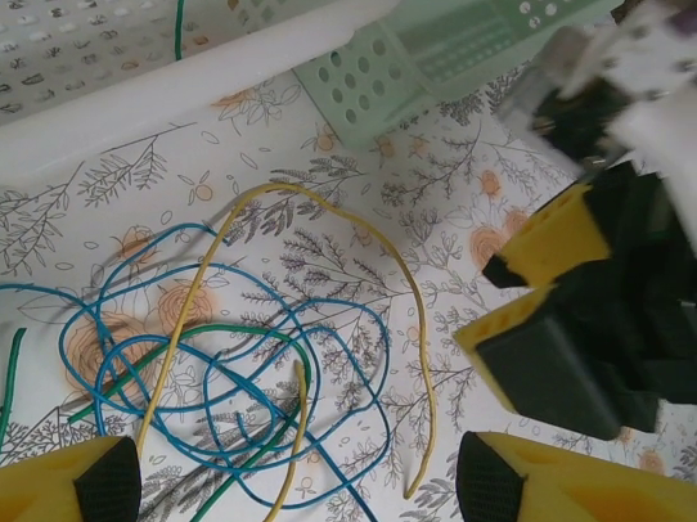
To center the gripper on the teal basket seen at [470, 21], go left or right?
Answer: Right.
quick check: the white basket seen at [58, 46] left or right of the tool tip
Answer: Left.
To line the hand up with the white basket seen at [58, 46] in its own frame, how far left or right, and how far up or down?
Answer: Left 119 millimeters, up 65 millimeters.
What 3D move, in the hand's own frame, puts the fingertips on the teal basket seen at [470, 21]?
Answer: Right 145 millimeters, up 80 millimeters, forward 390 millimeters.
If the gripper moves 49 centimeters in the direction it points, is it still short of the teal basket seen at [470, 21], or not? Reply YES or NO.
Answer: NO.
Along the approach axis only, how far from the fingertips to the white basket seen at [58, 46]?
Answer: ~204 millimeters.
